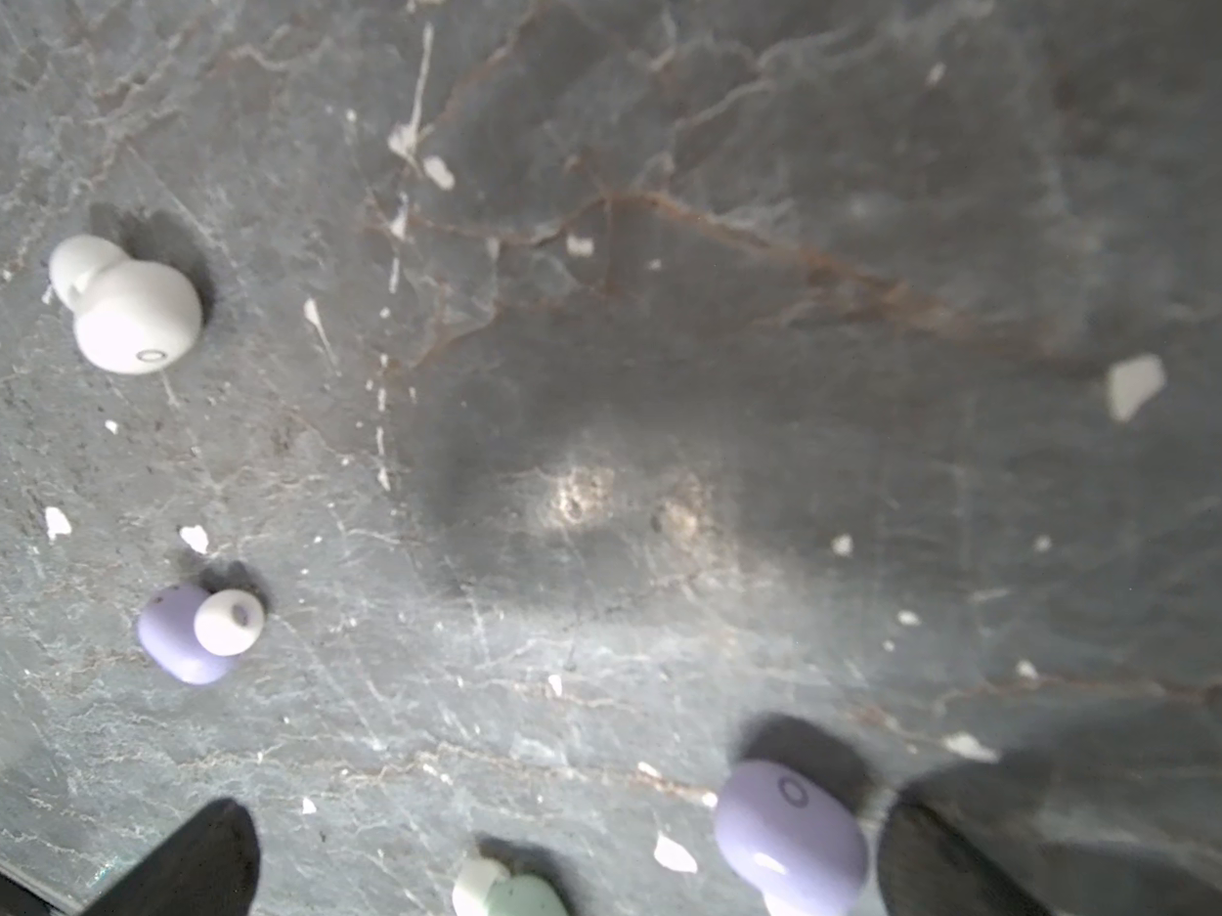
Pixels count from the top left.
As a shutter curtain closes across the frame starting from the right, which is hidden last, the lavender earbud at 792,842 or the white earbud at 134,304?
The white earbud.
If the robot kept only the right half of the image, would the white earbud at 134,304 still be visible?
No.
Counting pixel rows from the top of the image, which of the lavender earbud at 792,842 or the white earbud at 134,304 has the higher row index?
The lavender earbud.
